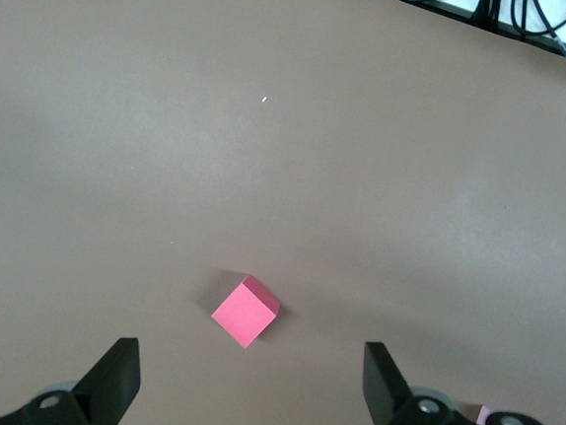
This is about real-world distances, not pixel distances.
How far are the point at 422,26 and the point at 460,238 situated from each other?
0.290 metres

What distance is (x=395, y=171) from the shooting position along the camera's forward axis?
52.3 centimetres

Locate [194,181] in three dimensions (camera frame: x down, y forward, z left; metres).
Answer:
(-0.043, 0.531, 0.123)

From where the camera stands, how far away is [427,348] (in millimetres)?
532

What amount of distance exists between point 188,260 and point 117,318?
0.136 metres

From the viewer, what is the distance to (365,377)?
147 millimetres

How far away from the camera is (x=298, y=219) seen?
0.529 meters

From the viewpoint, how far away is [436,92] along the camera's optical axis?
0.517 meters

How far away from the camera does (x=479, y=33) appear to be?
0.513 m

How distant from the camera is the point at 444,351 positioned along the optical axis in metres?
0.531

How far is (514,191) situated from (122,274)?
0.555 m

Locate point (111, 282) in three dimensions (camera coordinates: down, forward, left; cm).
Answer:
(10.1, 54.1, 24.6)

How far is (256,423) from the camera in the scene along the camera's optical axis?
1.785 ft

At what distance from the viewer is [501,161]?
51.9 centimetres

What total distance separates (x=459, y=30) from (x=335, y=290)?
1.275 ft

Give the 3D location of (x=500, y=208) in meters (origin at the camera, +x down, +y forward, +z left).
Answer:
(-0.005, 0.521, -0.295)

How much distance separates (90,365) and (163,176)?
0.978 feet

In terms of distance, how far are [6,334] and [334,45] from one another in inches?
24.68
